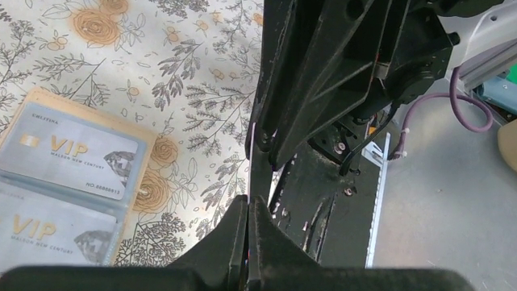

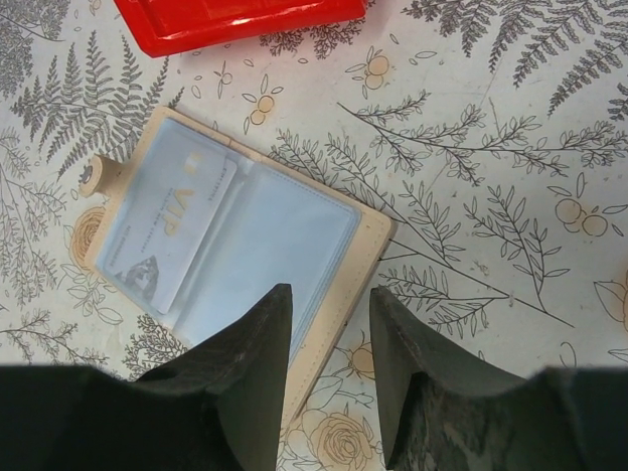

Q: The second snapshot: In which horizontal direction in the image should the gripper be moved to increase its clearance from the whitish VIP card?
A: Right
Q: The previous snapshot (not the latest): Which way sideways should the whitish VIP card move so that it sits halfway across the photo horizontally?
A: Right
